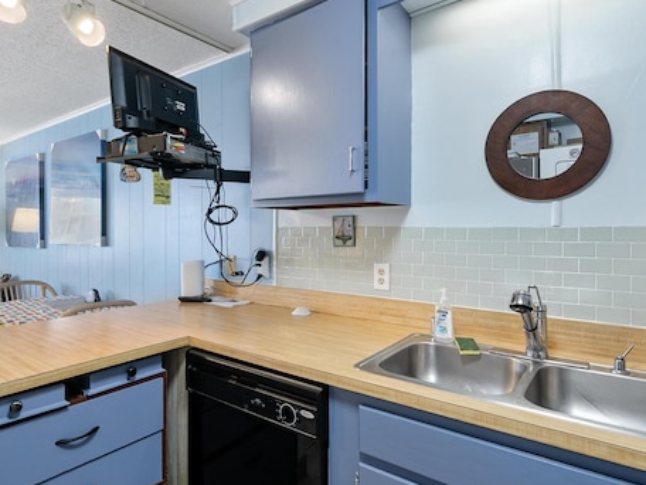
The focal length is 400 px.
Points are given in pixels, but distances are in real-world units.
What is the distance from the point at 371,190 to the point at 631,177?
77 centimetres

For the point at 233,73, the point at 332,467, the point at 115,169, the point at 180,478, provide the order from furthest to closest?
the point at 115,169 > the point at 233,73 > the point at 180,478 > the point at 332,467

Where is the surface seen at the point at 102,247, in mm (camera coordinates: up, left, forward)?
(-36, 1758, 3077)

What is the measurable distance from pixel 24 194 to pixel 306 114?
12.4ft

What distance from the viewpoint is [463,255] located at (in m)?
1.55

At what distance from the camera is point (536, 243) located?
1.42 m

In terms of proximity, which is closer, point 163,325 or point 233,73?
point 163,325

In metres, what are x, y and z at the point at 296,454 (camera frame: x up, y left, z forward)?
(-0.63, 0.08, 1.23)

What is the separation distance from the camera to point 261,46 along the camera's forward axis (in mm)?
1669

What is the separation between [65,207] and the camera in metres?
3.37

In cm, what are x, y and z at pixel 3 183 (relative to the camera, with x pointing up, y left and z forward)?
(67, 365, 429)

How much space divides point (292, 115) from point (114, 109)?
0.66m

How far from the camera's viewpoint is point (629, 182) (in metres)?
1.28

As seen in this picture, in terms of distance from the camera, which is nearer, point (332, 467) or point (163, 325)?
point (332, 467)

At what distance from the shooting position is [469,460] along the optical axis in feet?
3.13

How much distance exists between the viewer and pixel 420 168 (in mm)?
1643

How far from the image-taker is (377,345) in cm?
140

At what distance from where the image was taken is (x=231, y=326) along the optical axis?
161cm

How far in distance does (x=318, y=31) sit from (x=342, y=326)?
45.5 inches

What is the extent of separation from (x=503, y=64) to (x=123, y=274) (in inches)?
107

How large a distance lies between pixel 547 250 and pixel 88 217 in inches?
126

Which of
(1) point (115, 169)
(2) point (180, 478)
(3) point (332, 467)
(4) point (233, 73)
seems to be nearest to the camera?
(3) point (332, 467)

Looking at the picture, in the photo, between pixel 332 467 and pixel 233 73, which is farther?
pixel 233 73
